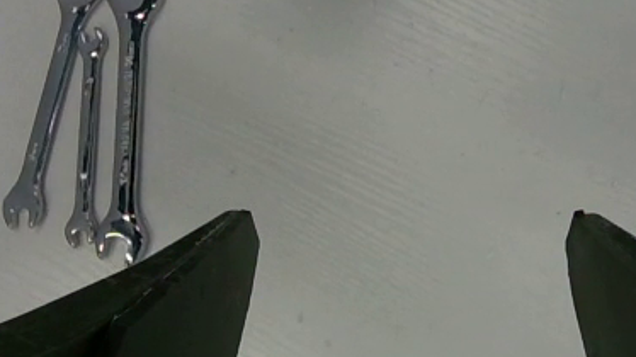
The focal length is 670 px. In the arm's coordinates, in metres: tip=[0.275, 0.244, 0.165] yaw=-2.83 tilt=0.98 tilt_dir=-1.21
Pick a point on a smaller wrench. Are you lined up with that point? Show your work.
Smaller wrench: at (94, 43)
Where the gripper would land if lowered vertically: (443, 221)
Offset right in the image ~ -0.174 m
Offset up in the image ~ 0.091 m
Image right, in the arm's axes = (cos(yaw), sin(yaw)) = (cos(-2.83), sin(-2.83)) = (-0.952, -0.307)
Image up, in the arm's axes = (-sin(yaw), cos(yaw)) = (0.307, -0.952)
Move = offset right * image right + offset up * image up = -0.174 * (-0.952, -0.307) + 0.091 * (0.307, -0.952) = (0.194, -0.033) m
Goal = tip + move = (0.275, 0.244) + (0.194, -0.033) = (0.469, 0.211) m
Length of the move = sqrt(0.194**2 + (-0.033)**2) = 0.197 m
Lined up (within 0.02 m)? 0.197 >= 0.02, so no
